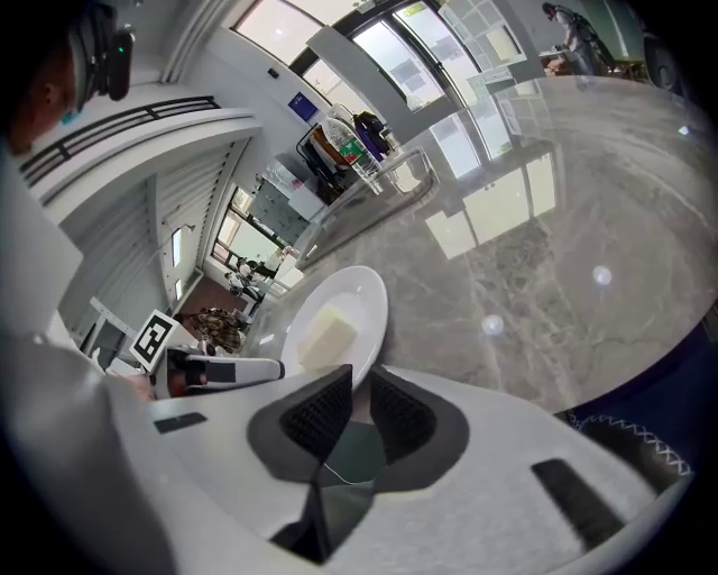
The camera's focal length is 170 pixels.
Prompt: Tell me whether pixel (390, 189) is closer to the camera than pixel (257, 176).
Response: yes

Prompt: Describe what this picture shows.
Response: A fisheye view over a gripper's black-tipped jaws shows a white plate holding a pale block on a shiny grey marbled tabletop, in a bright room with people in the background.

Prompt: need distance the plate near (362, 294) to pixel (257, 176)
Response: 3.553 m or so.

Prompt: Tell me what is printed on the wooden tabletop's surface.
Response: The tabletop isn't wooden; it's a glossy grey surface with a marble pattern, and no print is visible on it.

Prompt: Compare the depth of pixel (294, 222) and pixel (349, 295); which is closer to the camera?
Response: pixel (349, 295)

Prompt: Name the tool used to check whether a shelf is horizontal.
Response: A spirit level

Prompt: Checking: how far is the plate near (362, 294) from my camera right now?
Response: Depth: 0.154 m.

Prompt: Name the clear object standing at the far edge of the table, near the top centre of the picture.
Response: A plastic bottle

